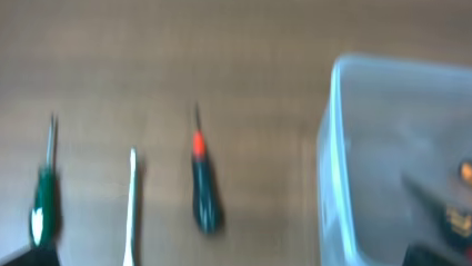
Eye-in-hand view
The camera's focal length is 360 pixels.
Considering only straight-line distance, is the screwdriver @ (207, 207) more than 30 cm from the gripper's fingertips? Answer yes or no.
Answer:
No.
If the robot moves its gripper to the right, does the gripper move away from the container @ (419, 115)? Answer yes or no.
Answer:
No.
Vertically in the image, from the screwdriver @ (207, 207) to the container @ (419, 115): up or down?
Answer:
Up.
